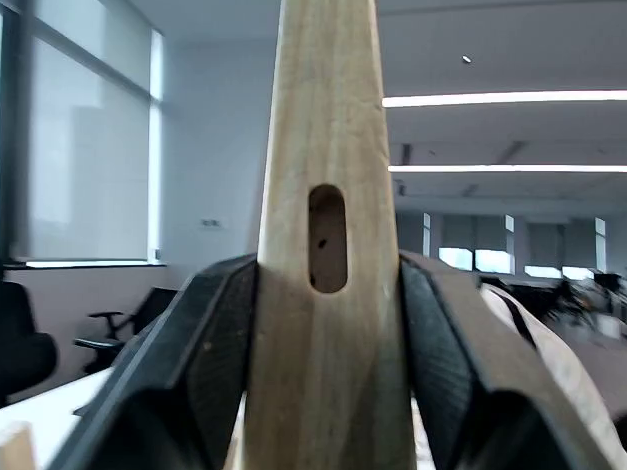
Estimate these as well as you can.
> Which one is closer to the lens, point 347,133 or point 185,295, in this image?
point 185,295
> Is distance camera to point 403,355 smaller than 4 cm? Answer yes or no.
No
> So how far away from us is point 314,142 in this picture? Use cm. Round it. Just the number.
9
> Please report the distance between the lens and point 350,144. Use cm. Round it. Just the number.
9
> Let me know the depth of point 281,67. Use cm. Round it. Just the number.
11
> Camera distance of point 345,295? Use cm. Round it. Just the number.
8
